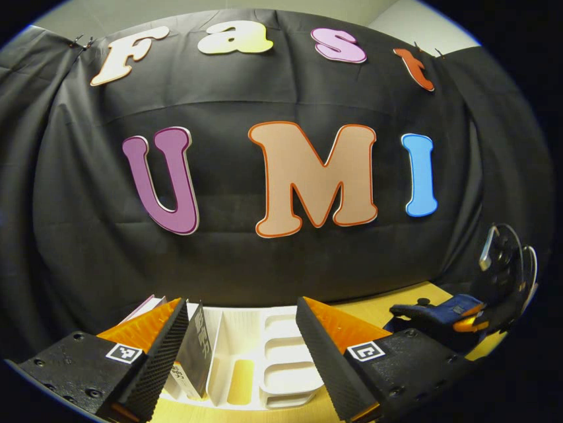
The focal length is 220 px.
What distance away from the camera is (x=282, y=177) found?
0.501 metres

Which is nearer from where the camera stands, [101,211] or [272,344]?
[272,344]

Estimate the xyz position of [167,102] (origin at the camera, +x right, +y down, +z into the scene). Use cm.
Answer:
(-30.2, -35.2, 45.2)

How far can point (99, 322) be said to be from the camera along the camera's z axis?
431 millimetres

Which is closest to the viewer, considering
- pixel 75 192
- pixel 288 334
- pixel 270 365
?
pixel 270 365

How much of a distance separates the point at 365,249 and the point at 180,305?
1.900ft

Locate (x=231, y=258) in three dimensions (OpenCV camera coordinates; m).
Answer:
(-0.136, 0.150, 0.562)

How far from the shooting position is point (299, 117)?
19.55 inches

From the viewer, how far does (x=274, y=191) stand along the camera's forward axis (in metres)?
0.507

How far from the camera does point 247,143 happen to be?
494 millimetres

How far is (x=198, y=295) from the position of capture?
59.7 centimetres

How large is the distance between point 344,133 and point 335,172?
12.5 centimetres

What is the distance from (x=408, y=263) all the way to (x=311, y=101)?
0.668 meters

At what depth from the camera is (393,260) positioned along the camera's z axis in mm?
624

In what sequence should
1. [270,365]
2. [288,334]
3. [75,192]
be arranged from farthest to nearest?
[75,192] > [288,334] > [270,365]

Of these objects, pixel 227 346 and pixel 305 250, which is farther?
pixel 305 250

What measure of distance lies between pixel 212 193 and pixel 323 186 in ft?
0.926

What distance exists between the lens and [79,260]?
1.412 ft

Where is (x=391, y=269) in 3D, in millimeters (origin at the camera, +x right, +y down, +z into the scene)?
(387, 219, 631)

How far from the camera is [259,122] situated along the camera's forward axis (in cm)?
48.6

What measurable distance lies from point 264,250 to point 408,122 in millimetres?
651

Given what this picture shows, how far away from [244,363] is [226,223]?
0.409m
